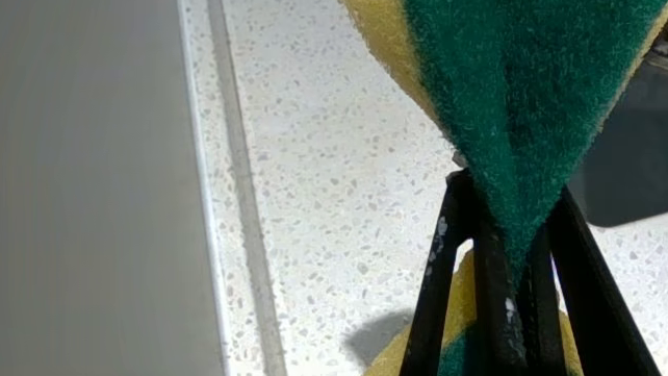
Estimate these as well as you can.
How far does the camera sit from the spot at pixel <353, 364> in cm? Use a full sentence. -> The scene depth at the spot at pixel <353, 364> is 30.8 centimeters.
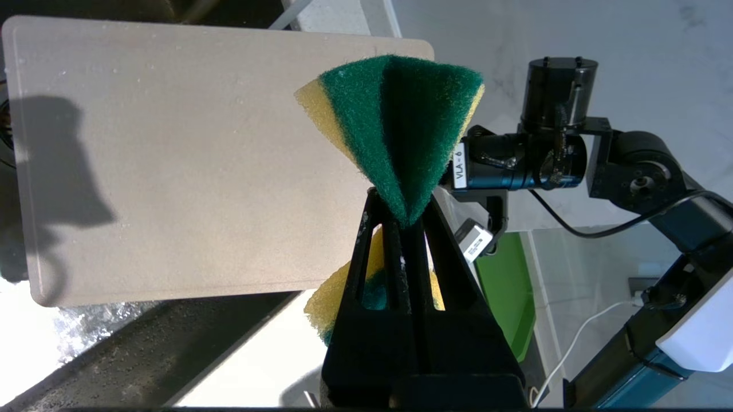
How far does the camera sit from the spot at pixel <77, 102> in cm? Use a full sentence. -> The scene depth at the spot at pixel <77, 102> is 31.3 centimeters.
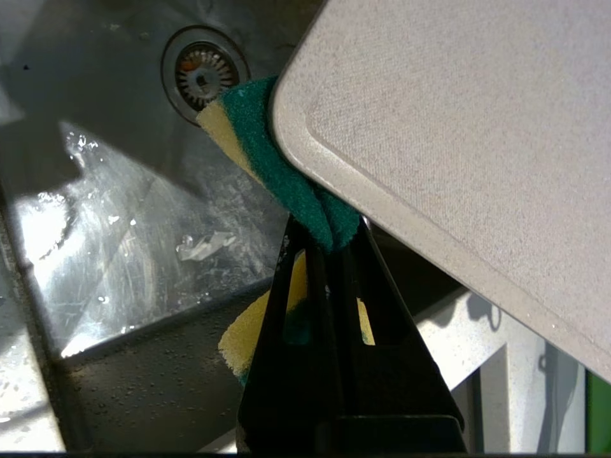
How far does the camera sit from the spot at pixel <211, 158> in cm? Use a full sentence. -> The scene depth at the spot at pixel <211, 158> is 51.2 centimeters.
